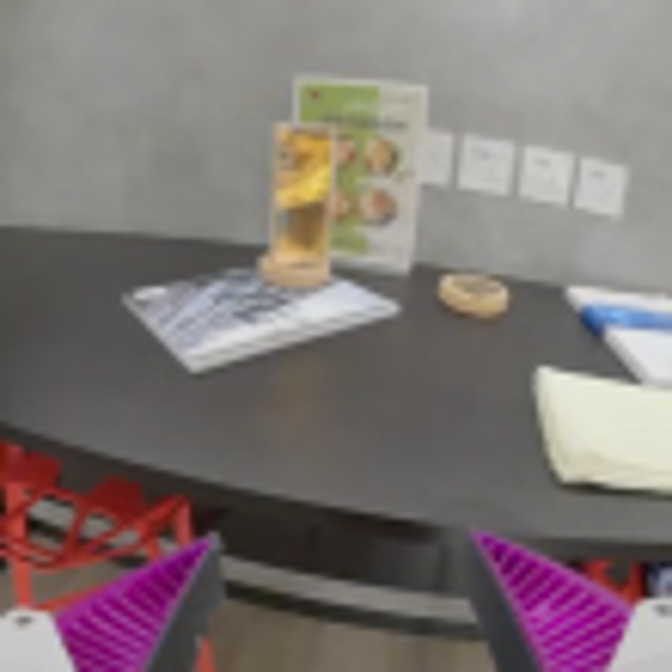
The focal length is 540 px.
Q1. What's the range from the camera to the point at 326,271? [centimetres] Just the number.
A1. 77.7

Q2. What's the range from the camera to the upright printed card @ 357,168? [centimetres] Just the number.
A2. 82.1

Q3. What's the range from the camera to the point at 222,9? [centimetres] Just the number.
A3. 79.1

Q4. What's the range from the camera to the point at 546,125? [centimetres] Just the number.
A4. 78.2

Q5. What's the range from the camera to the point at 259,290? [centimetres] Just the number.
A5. 74.2

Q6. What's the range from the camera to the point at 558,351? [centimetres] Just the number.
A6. 66.0

